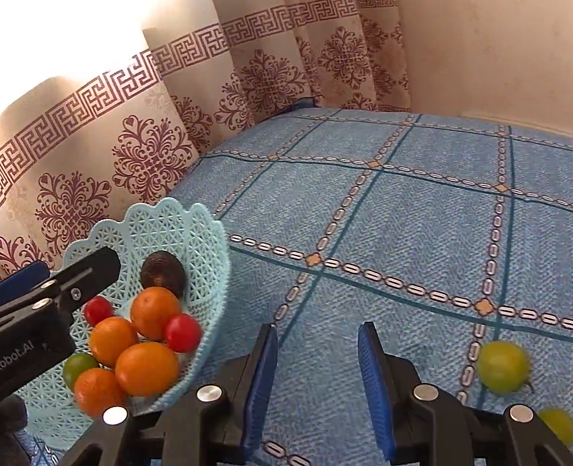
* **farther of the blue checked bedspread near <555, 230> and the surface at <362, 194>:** the surface at <362, 194>
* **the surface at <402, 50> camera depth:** 84 cm
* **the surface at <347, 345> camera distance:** 18 cm
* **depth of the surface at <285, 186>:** 32 cm
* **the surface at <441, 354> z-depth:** 16 cm
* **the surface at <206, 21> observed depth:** 39 cm
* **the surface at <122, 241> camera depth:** 28 cm
